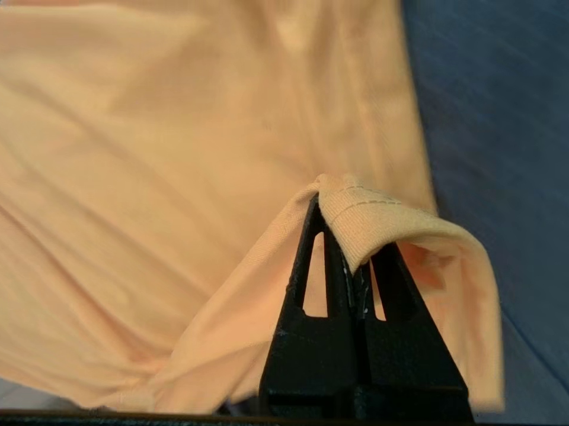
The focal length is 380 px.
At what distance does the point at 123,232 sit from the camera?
18.5cm

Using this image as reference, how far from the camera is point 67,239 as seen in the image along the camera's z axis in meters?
0.21

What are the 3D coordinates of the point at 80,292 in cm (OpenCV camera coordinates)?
(-11.5, 4.5, 22.3)

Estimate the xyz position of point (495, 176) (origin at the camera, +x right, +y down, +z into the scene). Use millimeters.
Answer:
(71, -12, 124)

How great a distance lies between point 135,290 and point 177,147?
8.2 centimetres

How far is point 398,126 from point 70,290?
20.1cm

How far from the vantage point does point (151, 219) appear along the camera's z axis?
17.9cm

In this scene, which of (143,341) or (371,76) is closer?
(371,76)

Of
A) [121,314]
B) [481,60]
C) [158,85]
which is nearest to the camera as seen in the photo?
[481,60]

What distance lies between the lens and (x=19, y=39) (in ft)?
0.57

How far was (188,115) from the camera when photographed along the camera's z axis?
156mm

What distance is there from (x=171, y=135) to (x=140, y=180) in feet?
0.09

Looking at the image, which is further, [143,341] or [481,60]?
[143,341]

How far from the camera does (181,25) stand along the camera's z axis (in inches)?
5.50

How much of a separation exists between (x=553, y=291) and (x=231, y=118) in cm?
13.3

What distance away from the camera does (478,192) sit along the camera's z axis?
12.8cm

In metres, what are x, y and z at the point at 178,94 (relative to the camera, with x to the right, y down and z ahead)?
(-0.041, -0.047, 0.152)

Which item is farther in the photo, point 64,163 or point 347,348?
point 64,163

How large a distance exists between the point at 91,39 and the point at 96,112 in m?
0.03

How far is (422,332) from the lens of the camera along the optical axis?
0.08 metres

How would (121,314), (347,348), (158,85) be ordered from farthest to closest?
(121,314), (158,85), (347,348)

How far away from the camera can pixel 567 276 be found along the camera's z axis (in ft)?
0.40

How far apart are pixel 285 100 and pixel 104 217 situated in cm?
10.8
